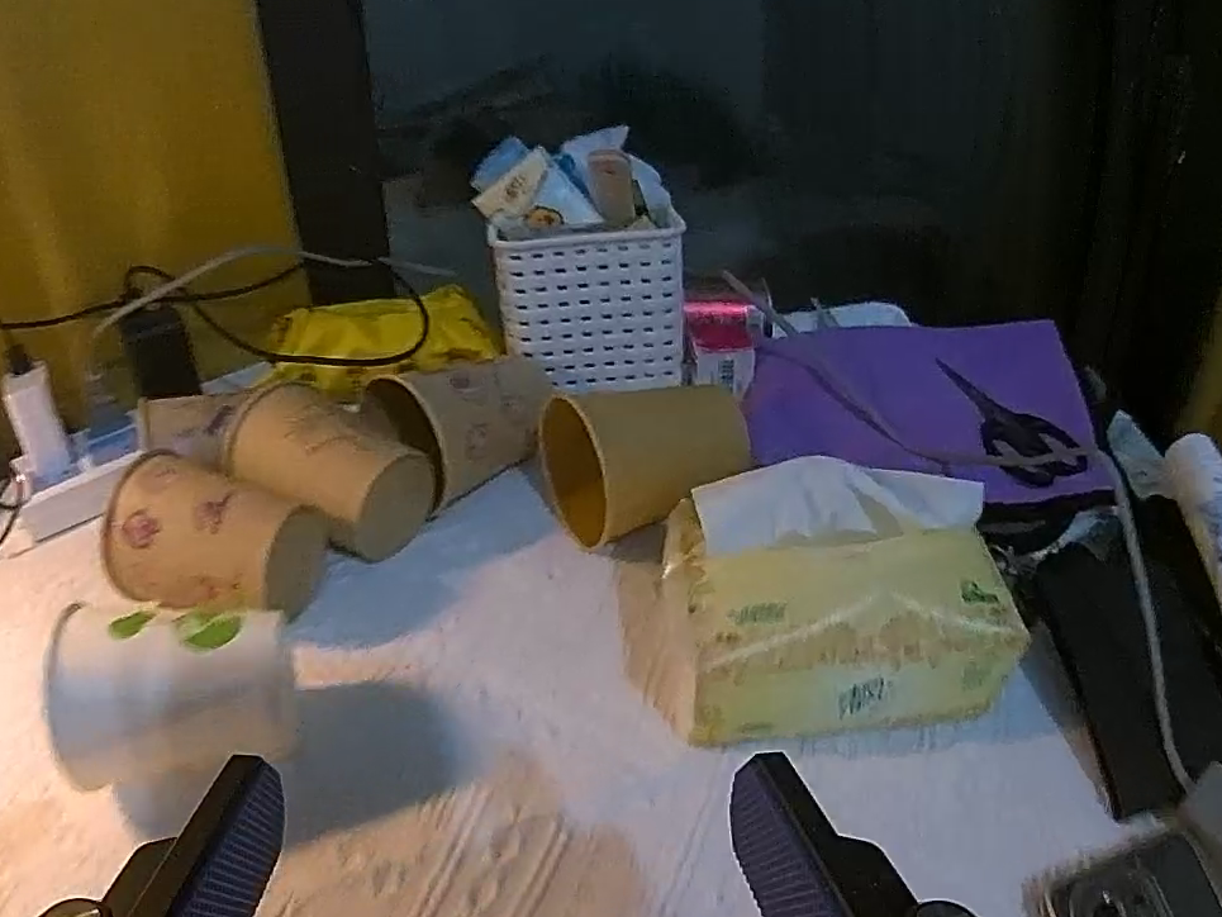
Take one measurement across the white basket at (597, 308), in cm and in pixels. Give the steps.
Real size ~ 9.6 cm
Edges: (501, 312), (683, 299)
Apparent size = sqrt((683 - 501)**2 + (312 - 299)**2) = 182 px
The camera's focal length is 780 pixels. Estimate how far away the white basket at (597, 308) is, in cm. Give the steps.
Depth = focal length * real size / apparent size = 780 * 9.6 / 182 = 41.1 cm
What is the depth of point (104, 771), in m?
0.236
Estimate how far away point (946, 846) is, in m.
0.213
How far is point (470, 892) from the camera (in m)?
0.228
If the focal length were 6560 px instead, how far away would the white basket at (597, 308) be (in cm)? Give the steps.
Depth = focal length * real size / apparent size = 6560 * 9.6 / 182 = 346.0 cm
